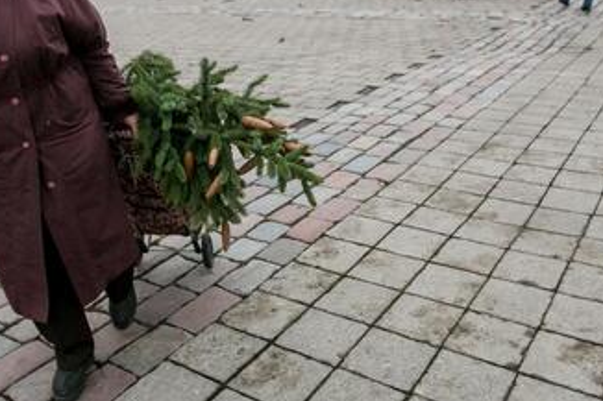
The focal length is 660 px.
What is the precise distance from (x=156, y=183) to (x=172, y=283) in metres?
0.83

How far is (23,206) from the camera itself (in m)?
2.30

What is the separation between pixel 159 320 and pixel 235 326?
0.37m

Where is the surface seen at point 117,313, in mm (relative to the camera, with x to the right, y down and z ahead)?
(-820, 492, 3010)

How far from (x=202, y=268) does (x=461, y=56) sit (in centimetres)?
531

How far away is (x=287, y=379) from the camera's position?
2.69 meters

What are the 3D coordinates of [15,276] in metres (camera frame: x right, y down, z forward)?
(-1.02, 0.26, 2.40)

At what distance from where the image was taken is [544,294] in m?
3.10

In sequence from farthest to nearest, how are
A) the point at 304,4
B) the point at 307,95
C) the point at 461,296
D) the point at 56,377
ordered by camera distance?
the point at 304,4, the point at 307,95, the point at 461,296, the point at 56,377

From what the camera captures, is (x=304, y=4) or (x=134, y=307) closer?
(x=134, y=307)

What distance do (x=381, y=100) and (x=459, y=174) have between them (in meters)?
1.96

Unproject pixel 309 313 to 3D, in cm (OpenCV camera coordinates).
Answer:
(4, 50, 309)

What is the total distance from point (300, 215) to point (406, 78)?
3422mm

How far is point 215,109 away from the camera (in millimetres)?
2704

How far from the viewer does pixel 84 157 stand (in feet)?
7.75

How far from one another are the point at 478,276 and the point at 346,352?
853mm

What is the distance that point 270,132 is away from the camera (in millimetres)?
2698

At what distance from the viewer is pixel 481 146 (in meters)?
4.90

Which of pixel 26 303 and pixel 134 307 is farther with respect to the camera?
pixel 134 307

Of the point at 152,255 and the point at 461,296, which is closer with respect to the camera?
the point at 461,296

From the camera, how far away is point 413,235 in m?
3.70

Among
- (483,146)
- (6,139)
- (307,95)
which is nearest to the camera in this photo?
(6,139)

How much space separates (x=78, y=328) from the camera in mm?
2628
